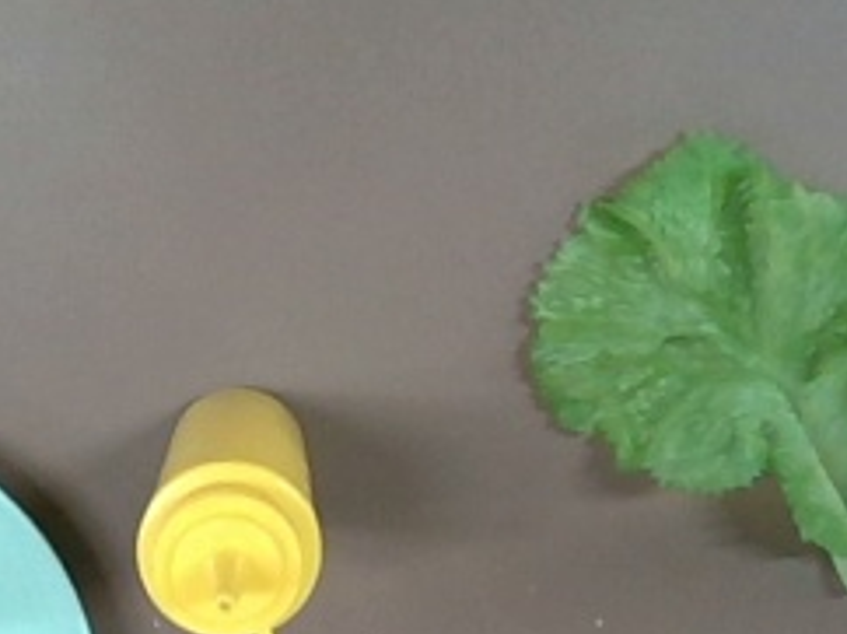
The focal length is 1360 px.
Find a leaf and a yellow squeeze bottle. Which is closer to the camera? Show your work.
Leaf: at (719, 306), depth: about 46.1 cm
Yellow squeeze bottle: at (229, 527), depth: about 33.6 cm
Comparison: 33.6 < 46.1
Closer: yellow squeeze bottle
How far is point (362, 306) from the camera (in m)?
0.474
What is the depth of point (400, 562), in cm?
49.3
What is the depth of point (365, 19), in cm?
45.4
